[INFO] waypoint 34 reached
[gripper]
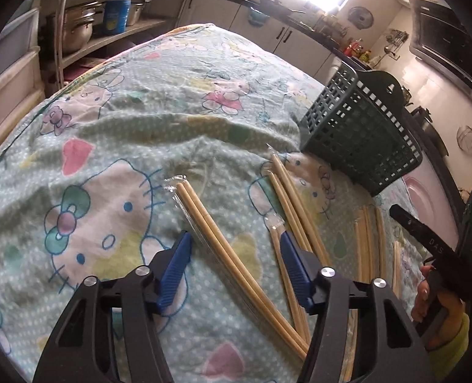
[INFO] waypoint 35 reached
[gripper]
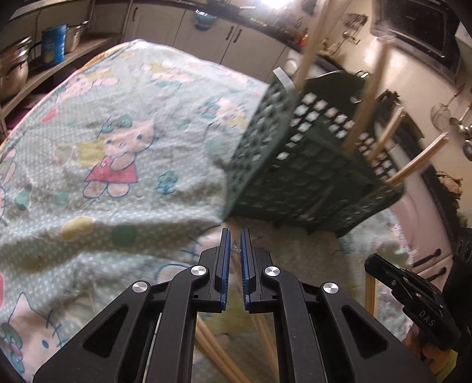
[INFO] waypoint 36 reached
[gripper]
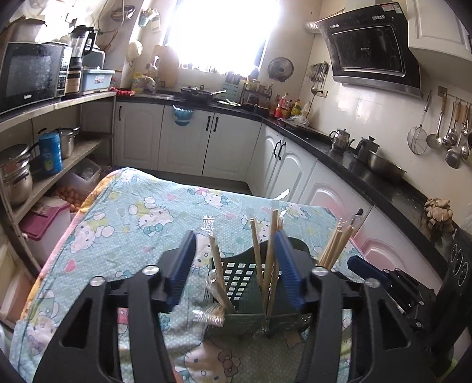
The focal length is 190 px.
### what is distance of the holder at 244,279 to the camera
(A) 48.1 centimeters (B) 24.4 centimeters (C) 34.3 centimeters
(B)

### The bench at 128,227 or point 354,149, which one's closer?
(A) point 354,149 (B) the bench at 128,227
(B)

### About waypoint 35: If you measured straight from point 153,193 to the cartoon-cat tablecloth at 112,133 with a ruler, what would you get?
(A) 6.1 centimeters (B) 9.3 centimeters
(B)

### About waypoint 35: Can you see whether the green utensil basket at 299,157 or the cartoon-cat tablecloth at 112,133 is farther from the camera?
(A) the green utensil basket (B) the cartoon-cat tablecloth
(B)

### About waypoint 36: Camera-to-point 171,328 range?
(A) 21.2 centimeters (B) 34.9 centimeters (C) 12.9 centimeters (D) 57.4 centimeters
(A)

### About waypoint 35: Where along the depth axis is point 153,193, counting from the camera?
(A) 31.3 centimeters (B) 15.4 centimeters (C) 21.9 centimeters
(B)

